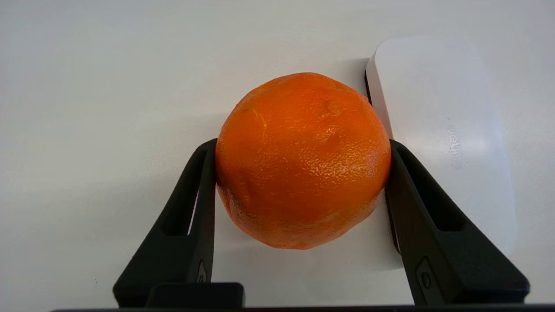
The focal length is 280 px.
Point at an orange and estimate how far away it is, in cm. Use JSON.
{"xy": [303, 152], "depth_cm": 8.9}
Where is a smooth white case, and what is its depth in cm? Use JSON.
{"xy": [426, 74], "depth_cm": 15.4}
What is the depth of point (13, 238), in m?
0.152
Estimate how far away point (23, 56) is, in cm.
16.2
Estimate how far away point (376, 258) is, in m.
0.168
